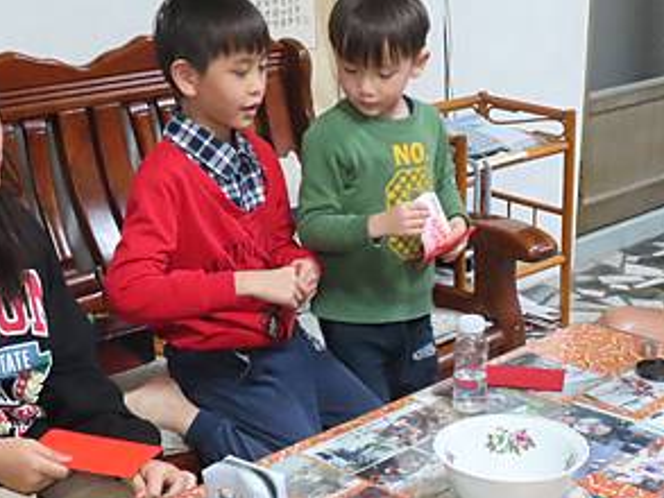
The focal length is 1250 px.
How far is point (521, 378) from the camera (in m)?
1.96
